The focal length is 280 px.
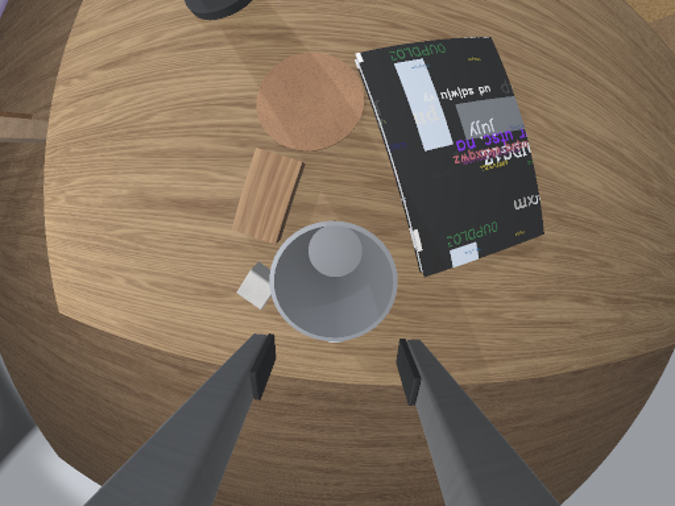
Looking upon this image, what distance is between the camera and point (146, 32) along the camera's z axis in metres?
0.208

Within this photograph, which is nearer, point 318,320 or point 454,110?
point 318,320

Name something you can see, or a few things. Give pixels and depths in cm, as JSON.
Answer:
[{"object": "book", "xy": [454, 148], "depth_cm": 23.3}, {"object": "block", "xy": [268, 195], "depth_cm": 23.7}, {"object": "cube", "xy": [256, 286], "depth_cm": 25.1}, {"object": "coaster", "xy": [310, 102], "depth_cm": 23.5}, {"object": "cup", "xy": [334, 281], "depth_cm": 26.7}]

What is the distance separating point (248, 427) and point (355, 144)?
1.781m

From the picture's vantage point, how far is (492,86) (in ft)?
0.706

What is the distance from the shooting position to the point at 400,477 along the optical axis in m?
1.582

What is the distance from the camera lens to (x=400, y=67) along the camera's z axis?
21.5 centimetres

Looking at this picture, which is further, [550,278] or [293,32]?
[550,278]

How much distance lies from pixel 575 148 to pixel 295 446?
1930 mm

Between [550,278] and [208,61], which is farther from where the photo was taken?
[550,278]

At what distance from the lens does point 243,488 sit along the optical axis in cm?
166.2

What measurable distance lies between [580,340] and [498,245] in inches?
10.58

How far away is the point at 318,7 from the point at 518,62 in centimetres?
23.3

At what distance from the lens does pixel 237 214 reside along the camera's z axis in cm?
24.1

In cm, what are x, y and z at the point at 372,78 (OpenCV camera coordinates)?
(3.2, -16.0, 21.8)

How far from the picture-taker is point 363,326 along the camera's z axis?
0.621ft

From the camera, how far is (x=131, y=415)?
4.891ft

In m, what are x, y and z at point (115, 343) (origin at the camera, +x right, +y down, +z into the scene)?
(-1.428, 0.580, 1.317)
